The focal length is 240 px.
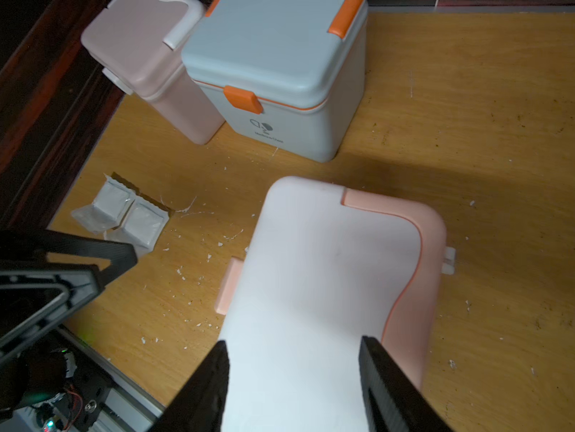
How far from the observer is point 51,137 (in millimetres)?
551

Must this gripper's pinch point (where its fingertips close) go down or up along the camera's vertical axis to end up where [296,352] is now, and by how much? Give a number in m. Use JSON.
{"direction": "down", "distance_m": 0.042}

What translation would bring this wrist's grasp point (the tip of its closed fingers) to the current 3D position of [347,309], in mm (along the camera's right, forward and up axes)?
(42, 78, -12)

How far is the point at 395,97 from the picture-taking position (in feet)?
1.268

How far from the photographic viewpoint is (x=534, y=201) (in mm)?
293

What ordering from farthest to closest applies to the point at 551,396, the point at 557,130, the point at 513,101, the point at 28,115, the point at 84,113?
the point at 84,113 > the point at 28,115 > the point at 513,101 > the point at 557,130 > the point at 551,396

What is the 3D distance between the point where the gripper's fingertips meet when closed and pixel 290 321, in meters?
0.091

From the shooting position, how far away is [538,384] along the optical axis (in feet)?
0.808

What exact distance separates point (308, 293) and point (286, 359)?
0.046 m

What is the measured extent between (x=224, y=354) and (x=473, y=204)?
0.350m

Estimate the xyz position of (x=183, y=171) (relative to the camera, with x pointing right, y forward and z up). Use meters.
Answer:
(-0.200, 0.465, 0.079)

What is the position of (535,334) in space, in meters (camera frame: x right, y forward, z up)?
(0.268, 0.258, -0.119)

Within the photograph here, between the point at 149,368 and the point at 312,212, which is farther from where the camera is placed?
the point at 149,368

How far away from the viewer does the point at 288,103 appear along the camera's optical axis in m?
0.274

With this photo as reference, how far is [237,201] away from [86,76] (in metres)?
0.509

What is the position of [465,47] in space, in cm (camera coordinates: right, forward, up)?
(28.4, 37.8, 25.0)

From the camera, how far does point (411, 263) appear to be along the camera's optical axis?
17.1cm

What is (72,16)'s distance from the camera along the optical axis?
20.55 inches

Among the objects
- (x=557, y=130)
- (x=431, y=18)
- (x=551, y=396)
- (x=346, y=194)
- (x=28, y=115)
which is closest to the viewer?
(x=346, y=194)

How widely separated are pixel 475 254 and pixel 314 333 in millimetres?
245

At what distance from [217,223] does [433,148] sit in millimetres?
350

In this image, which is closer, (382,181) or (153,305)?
(382,181)

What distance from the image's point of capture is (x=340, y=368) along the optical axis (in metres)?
0.164

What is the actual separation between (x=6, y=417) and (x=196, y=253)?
0.296 m

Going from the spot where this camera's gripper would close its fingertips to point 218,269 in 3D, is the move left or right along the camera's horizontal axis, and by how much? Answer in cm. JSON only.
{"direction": "left", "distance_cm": 11.1}

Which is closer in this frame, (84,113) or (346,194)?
(346,194)

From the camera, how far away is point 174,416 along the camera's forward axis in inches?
2.46
